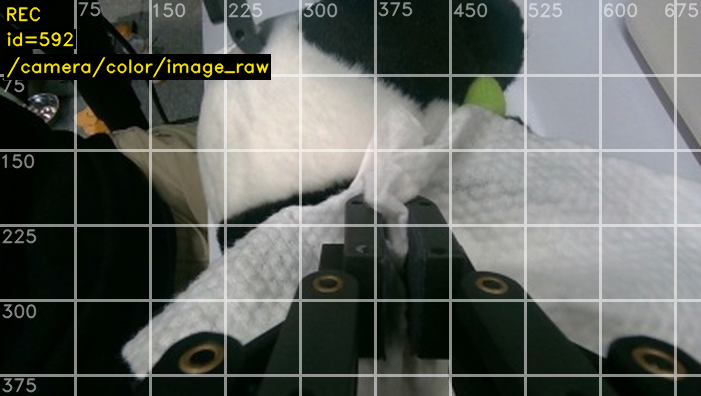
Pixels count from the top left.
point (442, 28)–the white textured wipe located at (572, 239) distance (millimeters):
74
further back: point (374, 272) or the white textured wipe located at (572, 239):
white textured wipe located at (572, 239)
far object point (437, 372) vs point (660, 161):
point (660, 161)
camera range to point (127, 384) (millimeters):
306
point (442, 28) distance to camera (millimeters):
119
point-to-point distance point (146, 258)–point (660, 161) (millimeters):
397
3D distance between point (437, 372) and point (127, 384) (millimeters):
321
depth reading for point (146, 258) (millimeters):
329
